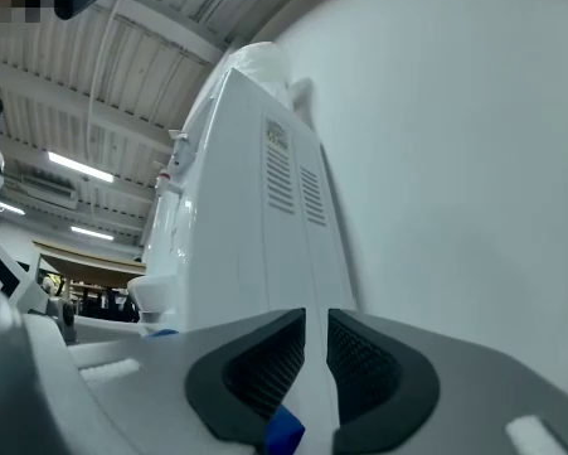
How far does the camera sit from the point at (277, 332), in centimetres?
=> The point at (277, 332) appears at a camera distance of 8.7 cm.
Next, the distance between the point at (325, 262) and the point at (268, 284). [centimetres]
=> The estimated distance from the point at (268, 284) to the point at (325, 262) is 11.0 cm.
how far apart the point at (309, 77) and the point at (292, 270)
[centimetres]
=> The point at (309, 77) and the point at (292, 270) sit about 71.1 cm from each other.
which one closer to camera, the point at (292, 270) or the point at (309, 77)?
=> Out of the point at (292, 270) and the point at (309, 77), closest to the camera is the point at (292, 270).
What's the camera depth reading for the point at (301, 277), in centimetres?
=> The depth of the point at (301, 277) is 23.0 cm.
camera to the point at (391, 299) longer than camera to the point at (268, 284)? (Y/N)
=> Y
How far away does the point at (325, 262) sit from the point where this was shot, in centimetres?
=> In this image, the depth of the point at (325, 262) is roughly 27.3 cm.
The point at (277, 332) from the point at (301, 277), distance, in centimetres?
=> The point at (277, 332) and the point at (301, 277) are 14.5 cm apart.
